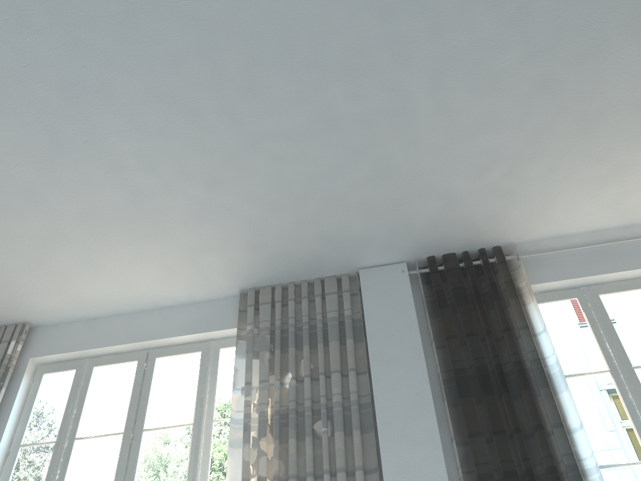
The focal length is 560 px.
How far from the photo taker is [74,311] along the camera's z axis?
15.2ft

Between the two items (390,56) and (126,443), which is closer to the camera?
(390,56)

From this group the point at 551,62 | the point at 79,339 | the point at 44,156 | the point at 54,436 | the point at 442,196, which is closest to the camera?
the point at 551,62

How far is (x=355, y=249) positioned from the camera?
4.22 meters

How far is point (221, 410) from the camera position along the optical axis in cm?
404

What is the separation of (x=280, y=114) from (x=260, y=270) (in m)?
1.45

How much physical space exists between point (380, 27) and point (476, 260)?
2.11 m

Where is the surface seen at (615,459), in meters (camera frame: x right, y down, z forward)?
(1.77, 1.27, 3.34)

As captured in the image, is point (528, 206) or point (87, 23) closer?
point (87, 23)

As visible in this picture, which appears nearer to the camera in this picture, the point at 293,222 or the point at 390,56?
the point at 390,56

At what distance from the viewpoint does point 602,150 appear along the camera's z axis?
11.8 feet

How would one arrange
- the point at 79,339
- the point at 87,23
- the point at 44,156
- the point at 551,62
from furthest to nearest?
1. the point at 79,339
2. the point at 44,156
3. the point at 551,62
4. the point at 87,23

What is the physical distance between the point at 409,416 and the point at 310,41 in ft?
7.62

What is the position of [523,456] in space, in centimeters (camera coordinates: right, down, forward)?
(118, 121, 322)

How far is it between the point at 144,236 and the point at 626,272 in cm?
352

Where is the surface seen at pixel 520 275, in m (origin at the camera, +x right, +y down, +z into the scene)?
(1.50, 0.21, 4.16)

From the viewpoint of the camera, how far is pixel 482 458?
3.25 meters

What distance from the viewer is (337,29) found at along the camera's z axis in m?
2.92

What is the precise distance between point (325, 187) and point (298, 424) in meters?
1.60

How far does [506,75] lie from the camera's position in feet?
10.4

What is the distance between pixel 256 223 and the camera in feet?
13.0

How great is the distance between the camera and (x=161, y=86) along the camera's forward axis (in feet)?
10.2

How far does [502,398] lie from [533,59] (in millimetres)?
2043
